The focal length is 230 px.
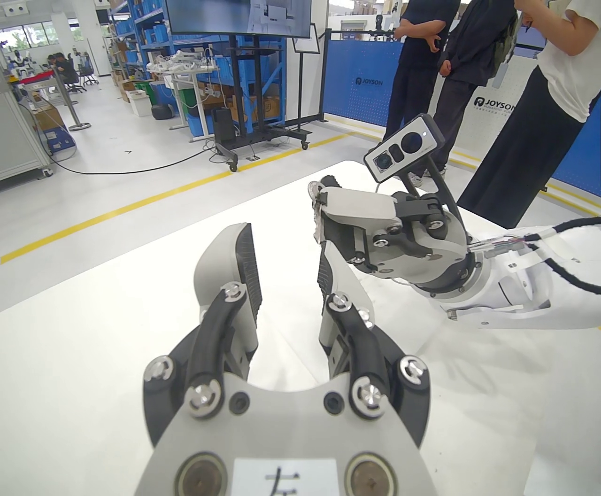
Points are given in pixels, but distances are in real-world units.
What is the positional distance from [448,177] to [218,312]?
8.885 feet

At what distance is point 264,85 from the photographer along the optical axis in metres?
2.646

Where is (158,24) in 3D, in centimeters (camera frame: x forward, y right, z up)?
(348.9, -227.6, 382.5)

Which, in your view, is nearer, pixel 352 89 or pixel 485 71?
pixel 485 71

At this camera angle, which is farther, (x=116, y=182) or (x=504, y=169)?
(x=116, y=182)

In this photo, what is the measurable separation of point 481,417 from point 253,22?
2627 mm

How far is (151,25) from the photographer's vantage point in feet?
11.806

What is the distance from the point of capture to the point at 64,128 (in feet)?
8.597

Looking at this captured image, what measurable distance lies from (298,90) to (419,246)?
3.557 m

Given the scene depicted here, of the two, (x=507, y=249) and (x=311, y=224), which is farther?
(x=311, y=224)

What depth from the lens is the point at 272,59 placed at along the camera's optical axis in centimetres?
259.1

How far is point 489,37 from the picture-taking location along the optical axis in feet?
3.725

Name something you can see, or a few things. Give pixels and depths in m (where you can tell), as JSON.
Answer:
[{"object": "key", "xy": [319, 221]}, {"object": "white table", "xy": [94, 352], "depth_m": 0.275}]

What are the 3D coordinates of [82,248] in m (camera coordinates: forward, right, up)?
(1.411, -1.382, 0.000)

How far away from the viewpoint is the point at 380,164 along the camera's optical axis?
0.221 meters

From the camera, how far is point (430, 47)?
1424 millimetres

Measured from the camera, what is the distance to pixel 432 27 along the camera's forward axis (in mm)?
1292

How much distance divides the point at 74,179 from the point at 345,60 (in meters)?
3.425
